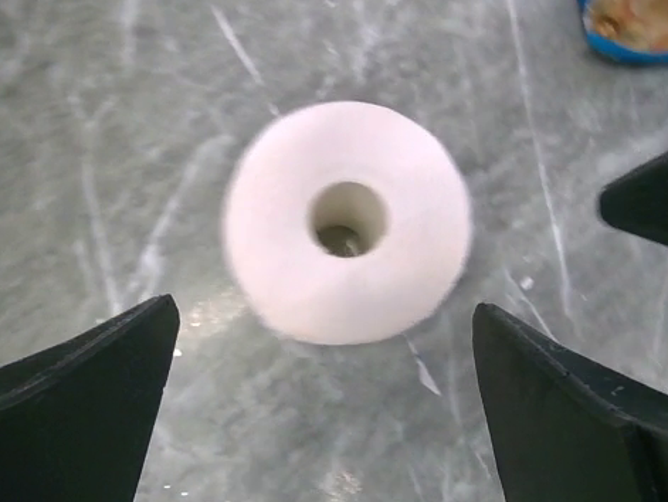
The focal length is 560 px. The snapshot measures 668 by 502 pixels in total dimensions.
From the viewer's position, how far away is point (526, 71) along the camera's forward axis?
372 mm

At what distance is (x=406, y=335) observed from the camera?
0.343 metres

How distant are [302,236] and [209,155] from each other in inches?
5.45

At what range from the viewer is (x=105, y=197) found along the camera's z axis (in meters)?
0.347

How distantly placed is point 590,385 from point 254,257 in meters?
0.173

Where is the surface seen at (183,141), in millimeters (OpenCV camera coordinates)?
(-96, -70, 355)

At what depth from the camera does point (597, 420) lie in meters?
0.077

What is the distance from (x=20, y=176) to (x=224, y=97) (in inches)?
5.37

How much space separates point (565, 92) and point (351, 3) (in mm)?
157

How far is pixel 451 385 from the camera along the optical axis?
33.9 cm

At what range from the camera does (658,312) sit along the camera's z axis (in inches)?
13.84

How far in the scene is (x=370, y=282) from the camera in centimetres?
24.3

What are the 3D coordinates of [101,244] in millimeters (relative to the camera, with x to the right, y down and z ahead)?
(-143, -4, 343)

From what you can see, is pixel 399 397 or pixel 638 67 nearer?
pixel 399 397

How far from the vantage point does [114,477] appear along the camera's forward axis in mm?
113

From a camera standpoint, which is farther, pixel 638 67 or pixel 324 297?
pixel 638 67

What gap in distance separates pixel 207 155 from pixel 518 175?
202 mm

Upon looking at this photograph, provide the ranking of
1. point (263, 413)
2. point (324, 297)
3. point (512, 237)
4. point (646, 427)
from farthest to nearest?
point (512, 237) → point (263, 413) → point (324, 297) → point (646, 427)

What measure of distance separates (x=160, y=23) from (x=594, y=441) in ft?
1.217

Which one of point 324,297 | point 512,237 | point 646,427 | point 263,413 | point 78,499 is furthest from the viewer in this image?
point 512,237

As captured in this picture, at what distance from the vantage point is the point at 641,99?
373 millimetres

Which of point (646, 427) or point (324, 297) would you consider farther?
point (324, 297)

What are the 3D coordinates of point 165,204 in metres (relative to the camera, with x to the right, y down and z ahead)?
(-0.105, -0.029, 0.348)
